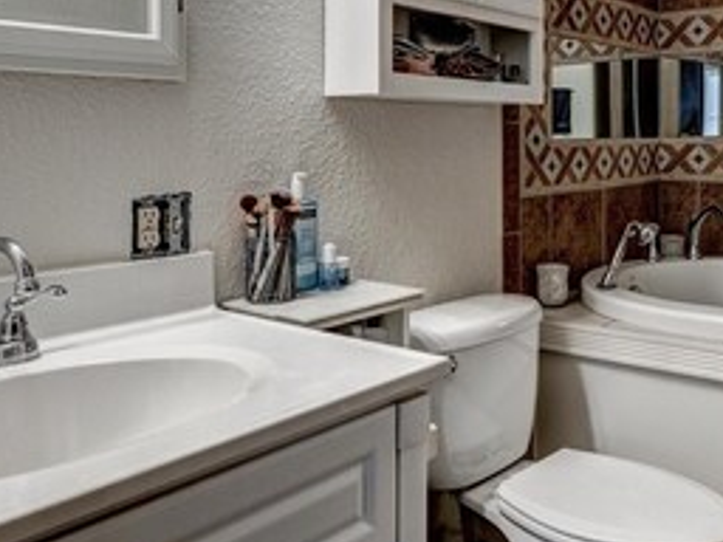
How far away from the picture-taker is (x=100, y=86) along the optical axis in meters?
1.39

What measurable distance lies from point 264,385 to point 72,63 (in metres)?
0.61

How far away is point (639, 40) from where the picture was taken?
2.68m

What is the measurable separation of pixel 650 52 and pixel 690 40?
0.48 feet

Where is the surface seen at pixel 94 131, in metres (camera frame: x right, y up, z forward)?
(-0.43, 0.24, 1.40)

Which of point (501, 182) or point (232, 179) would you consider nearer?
point (232, 179)

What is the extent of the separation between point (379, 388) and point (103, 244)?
1.96 ft

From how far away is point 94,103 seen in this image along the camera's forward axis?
4.56ft

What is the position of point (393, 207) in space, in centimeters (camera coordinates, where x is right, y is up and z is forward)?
(8, 16, 192)

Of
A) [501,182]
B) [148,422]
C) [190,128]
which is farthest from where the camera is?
[501,182]

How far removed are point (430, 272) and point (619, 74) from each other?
111 centimetres

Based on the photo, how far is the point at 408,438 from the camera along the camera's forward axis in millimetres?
1173

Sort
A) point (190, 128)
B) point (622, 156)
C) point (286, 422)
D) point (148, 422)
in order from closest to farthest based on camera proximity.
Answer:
1. point (286, 422)
2. point (148, 422)
3. point (190, 128)
4. point (622, 156)

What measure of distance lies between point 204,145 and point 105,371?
1.55 feet

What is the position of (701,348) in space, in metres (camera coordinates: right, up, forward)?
(0.80, -0.18, 1.85)

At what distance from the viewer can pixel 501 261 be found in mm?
2240

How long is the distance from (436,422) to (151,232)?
71 cm

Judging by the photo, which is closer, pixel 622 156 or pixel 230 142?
pixel 230 142

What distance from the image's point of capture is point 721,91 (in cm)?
264

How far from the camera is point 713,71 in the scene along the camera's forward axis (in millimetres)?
2652

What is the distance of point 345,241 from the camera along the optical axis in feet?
5.95

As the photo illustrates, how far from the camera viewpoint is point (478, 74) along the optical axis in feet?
6.19

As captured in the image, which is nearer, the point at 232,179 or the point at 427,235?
the point at 232,179
